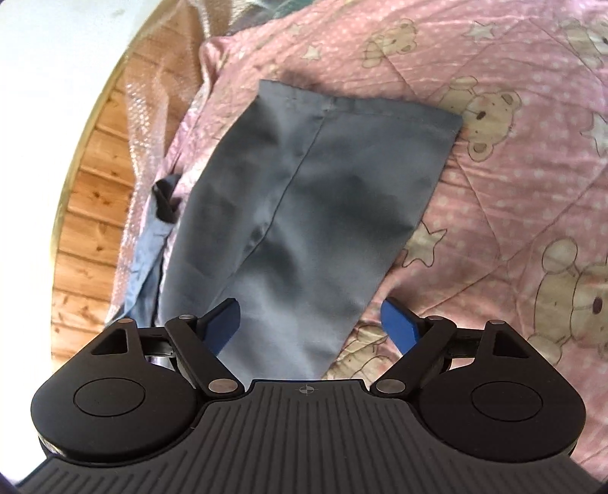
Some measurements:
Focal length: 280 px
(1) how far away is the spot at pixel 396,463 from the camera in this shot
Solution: About 3.7 cm
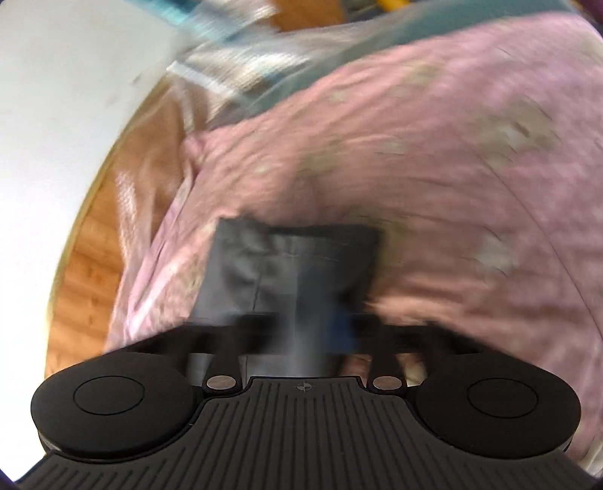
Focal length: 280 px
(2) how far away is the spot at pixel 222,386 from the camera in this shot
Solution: About 5.8 cm
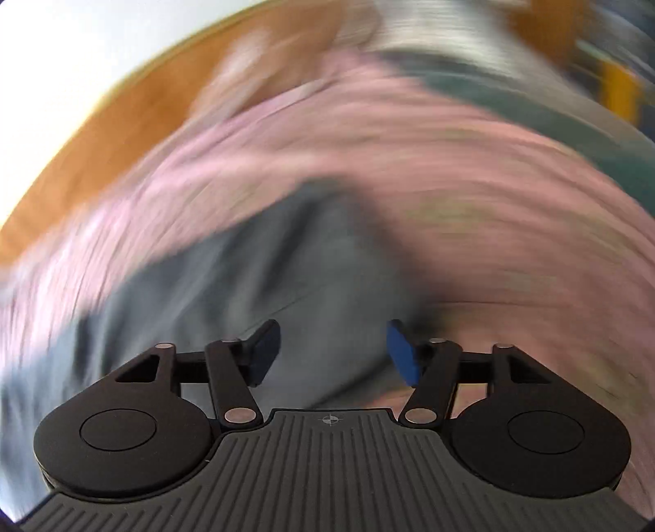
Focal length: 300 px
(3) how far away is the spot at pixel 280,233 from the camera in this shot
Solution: About 25.8 cm
